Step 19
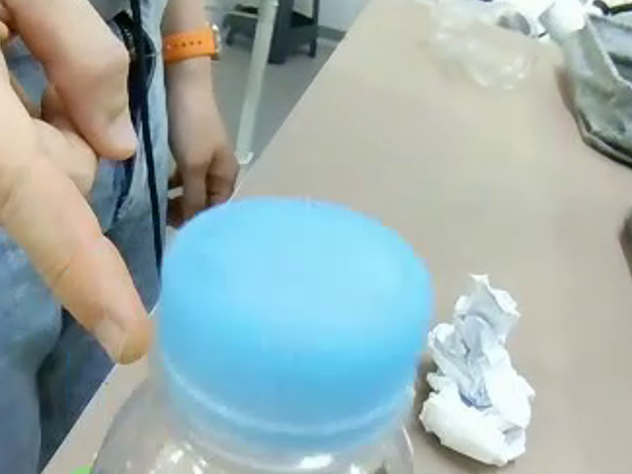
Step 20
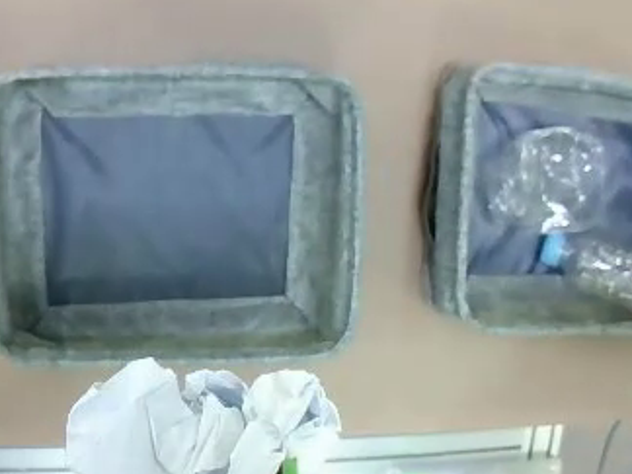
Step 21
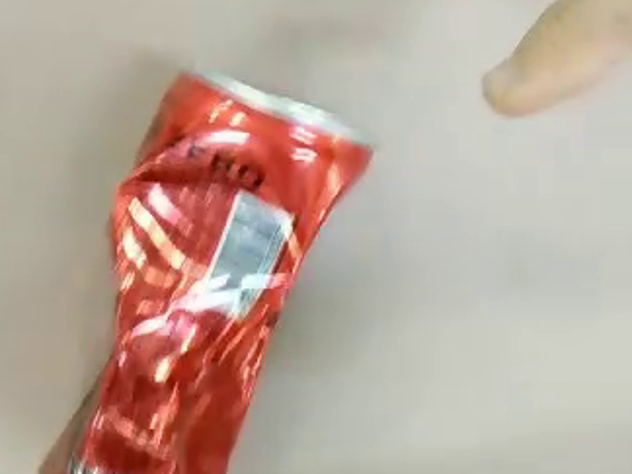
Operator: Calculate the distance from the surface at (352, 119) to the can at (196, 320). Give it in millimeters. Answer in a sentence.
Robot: The estimated distance from the can at (196, 320) to the surface at (352, 119) is 83 millimetres.
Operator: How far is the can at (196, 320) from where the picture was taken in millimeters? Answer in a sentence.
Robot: The can at (196, 320) sits 174 millimetres from the camera.
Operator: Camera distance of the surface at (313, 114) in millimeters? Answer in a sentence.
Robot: The depth of the surface at (313, 114) is 175 millimetres.
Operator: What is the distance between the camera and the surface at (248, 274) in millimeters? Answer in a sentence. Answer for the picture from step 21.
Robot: By my estimate, the surface at (248, 274) is 175 millimetres from the camera.
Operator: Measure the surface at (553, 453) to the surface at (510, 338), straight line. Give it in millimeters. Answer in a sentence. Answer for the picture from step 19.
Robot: The 3D distance between the surface at (553, 453) and the surface at (510, 338) comes to 85 millimetres.
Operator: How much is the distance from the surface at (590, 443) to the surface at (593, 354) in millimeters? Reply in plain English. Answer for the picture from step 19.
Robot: Straight-line distance, the surface at (590, 443) to the surface at (593, 354): 78 millimetres.
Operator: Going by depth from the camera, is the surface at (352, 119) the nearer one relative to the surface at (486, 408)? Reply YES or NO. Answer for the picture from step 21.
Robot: YES
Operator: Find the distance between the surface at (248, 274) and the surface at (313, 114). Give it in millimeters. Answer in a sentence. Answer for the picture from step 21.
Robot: The surface at (248, 274) and the surface at (313, 114) are 43 millimetres apart.
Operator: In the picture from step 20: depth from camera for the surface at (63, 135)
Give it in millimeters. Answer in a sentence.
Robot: Along the camera's viewing axis, the surface at (63, 135) is 553 millimetres out.
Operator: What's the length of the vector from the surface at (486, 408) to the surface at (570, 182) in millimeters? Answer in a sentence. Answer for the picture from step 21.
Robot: The surface at (570, 182) lies at a distance from the surface at (486, 408) of about 89 millimetres.
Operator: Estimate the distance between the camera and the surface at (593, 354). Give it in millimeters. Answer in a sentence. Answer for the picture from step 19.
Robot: The range from the camera to the surface at (593, 354) is 404 millimetres.
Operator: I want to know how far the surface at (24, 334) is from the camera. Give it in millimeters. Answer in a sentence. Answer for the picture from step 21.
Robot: The distance between the lens and the surface at (24, 334) is 196 millimetres.
